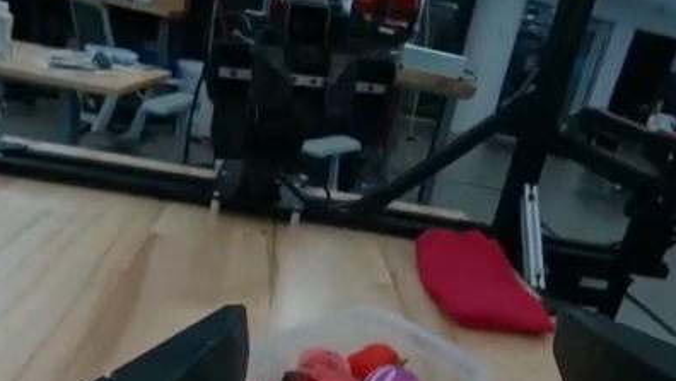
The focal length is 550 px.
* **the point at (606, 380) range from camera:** 3.4in
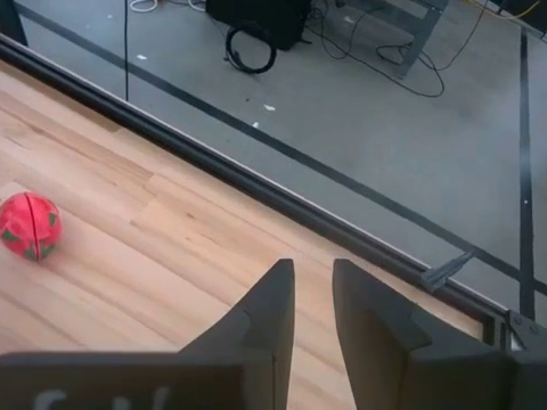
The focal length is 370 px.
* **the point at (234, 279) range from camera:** 14.9in
